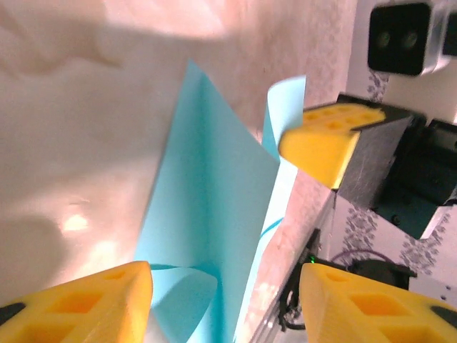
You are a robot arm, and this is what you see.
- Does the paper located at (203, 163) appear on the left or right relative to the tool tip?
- Easy: left.
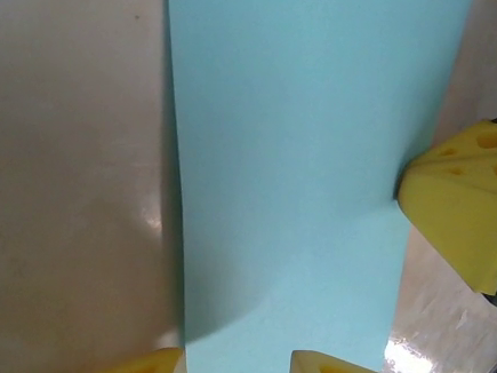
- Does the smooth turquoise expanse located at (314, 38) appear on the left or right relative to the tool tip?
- Easy: right.
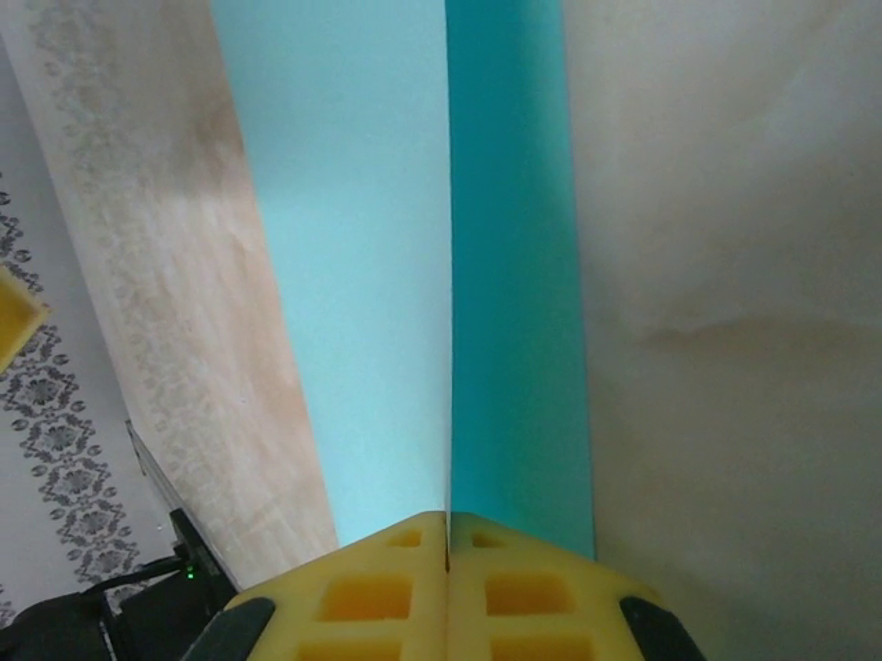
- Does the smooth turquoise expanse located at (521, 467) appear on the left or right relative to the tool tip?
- Easy: right.
